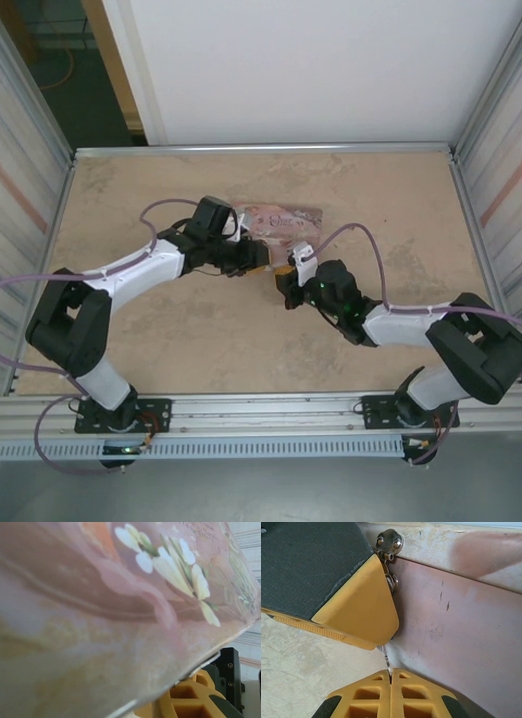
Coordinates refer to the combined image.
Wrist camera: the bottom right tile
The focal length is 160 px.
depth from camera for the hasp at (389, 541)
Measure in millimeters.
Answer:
84 mm.
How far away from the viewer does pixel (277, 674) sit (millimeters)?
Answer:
246 mm.
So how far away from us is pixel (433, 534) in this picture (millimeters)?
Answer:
65 mm.
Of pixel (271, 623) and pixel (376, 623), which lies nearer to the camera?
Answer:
Pixel (376, 623).
